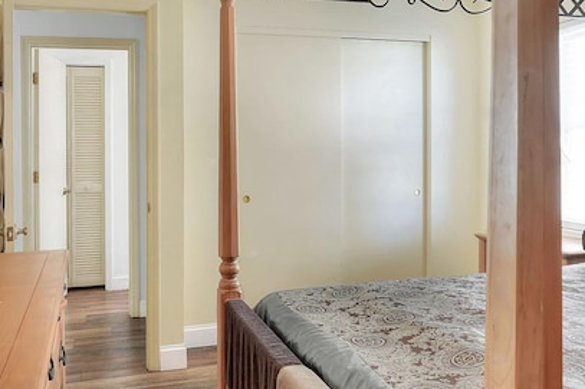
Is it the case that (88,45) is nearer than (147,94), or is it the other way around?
(147,94)

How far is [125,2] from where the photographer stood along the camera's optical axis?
3217 mm

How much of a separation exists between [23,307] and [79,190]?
402 centimetres

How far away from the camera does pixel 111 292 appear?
5166 mm

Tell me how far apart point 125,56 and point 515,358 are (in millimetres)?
5062

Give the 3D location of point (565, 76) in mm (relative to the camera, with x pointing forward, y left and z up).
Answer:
(3652, -1764, 765)

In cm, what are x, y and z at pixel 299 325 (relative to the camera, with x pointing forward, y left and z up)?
(192, -2, -44)

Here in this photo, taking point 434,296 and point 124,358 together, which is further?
point 124,358

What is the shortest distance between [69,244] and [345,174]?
2762 mm

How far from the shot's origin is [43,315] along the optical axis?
130cm

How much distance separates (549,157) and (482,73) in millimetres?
3904

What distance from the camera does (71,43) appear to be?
429 cm

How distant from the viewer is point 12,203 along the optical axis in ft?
8.37

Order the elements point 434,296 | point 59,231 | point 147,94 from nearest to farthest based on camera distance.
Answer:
1. point 434,296
2. point 147,94
3. point 59,231

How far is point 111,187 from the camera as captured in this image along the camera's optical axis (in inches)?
202

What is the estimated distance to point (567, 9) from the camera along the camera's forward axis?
3.29 m

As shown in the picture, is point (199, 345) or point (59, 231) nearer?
point (199, 345)

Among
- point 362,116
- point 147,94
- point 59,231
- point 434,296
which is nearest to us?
point 434,296

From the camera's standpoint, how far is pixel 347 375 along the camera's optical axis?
1.52 m

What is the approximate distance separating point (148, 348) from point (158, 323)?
0.57ft

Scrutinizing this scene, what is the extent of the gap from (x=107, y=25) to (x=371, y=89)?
2125 mm

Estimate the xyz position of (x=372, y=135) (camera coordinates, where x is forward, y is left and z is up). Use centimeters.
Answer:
(411, -59, 43)

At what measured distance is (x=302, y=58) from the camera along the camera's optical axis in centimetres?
389
